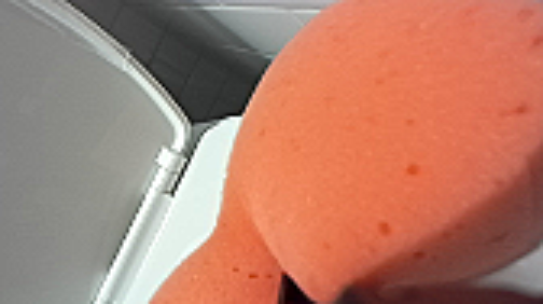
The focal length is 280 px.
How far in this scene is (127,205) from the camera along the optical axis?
0.30m

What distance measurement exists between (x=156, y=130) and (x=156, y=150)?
21 mm

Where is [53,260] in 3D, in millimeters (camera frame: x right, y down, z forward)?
(-211, 106, 281)

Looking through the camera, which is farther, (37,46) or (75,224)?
(75,224)

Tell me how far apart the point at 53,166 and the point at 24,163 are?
0.02 m

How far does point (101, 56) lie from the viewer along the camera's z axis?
24.9cm

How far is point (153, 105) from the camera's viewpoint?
28.3 centimetres

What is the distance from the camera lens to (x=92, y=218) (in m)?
0.29

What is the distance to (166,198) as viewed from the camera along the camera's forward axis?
29.3cm

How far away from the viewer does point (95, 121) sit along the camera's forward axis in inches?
10.43

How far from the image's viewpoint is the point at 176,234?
278mm

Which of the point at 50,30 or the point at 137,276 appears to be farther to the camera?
the point at 137,276

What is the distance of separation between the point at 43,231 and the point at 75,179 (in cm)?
5.8

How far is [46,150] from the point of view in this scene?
0.25 meters

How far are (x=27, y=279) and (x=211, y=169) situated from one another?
0.21 metres

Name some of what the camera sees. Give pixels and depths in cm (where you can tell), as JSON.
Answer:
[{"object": "lid", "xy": [72, 163], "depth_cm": 26.7}, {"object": "sponge", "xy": [389, 147]}]

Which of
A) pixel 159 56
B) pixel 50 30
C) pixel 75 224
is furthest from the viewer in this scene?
pixel 159 56

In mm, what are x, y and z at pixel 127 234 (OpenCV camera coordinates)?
(-146, 86, 303)
